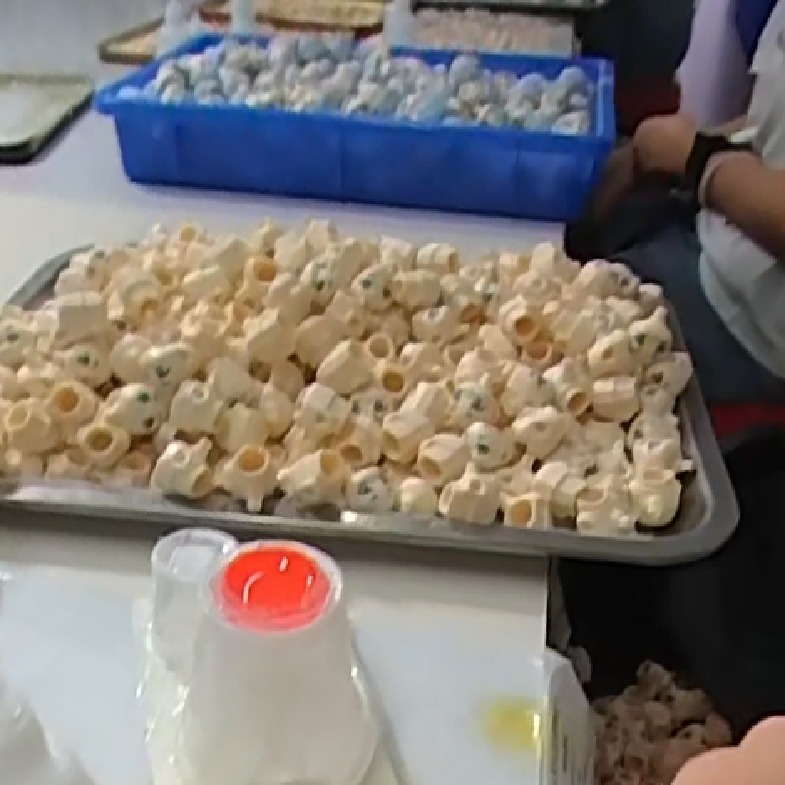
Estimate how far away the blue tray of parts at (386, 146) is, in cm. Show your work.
Edge pixels: (94, 106), (613, 139)
Real size ~ 39.1 cm
Apparent size = sqrt((613 - 94)**2 + (139 - 106)**2) = 520 px
Focal length ~ 980 px
Distance = focal length * real size / apparent size = 980 * 39.1 / 520 = 73.7 cm
